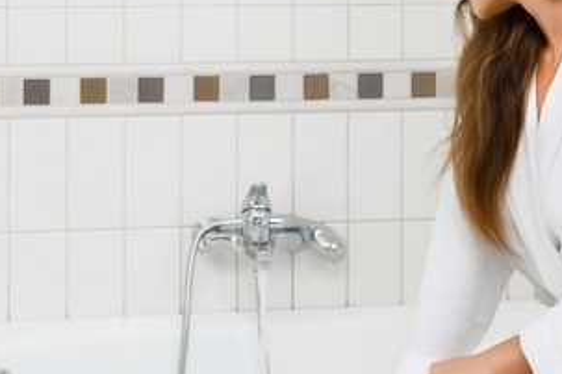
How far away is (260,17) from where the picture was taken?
3236mm

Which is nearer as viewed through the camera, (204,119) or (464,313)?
(464,313)

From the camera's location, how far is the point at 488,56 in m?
2.33

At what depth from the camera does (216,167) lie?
325 cm

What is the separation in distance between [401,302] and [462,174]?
3.62 feet

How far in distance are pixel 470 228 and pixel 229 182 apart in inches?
37.8

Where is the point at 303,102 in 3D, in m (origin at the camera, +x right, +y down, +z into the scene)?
(0.04, -0.16, 3.28)

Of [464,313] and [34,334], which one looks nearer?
[464,313]

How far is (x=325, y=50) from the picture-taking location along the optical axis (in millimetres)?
3270

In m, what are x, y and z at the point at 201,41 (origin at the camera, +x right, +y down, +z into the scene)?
(-0.15, -0.28, 3.22)

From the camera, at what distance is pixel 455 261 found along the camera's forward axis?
7.89 ft

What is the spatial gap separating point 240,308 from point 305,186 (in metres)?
0.27

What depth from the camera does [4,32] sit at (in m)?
3.14

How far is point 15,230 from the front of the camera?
3.19 meters

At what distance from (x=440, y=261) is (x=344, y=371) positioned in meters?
0.88

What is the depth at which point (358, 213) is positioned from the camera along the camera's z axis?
3335 millimetres

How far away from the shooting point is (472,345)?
244 centimetres

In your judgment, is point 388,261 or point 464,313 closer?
point 464,313

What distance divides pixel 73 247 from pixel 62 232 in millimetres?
36

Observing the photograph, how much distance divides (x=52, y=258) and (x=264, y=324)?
42cm

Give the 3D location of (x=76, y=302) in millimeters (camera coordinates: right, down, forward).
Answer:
(-392, 223, 3241)
